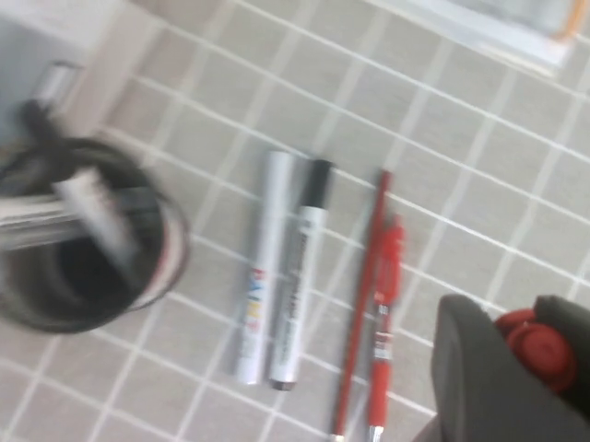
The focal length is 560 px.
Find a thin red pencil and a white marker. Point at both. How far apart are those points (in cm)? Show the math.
Thin red pencil: at (367, 276), depth ≈ 35.9 cm
White marker: at (279, 168), depth ≈ 35.6 cm
Offset across the image ≈ 9.0 cm
Depth offset = 35.9 - 35.6 = 0.3 cm
Distance = √(offset across the image² + depth offset²) = √(9.0² + 0.3²) = 9.0 cm
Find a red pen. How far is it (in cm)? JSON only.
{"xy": [390, 266], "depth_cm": 35.5}
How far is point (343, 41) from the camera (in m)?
0.376
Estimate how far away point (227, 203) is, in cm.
36.3
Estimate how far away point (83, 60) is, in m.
0.353
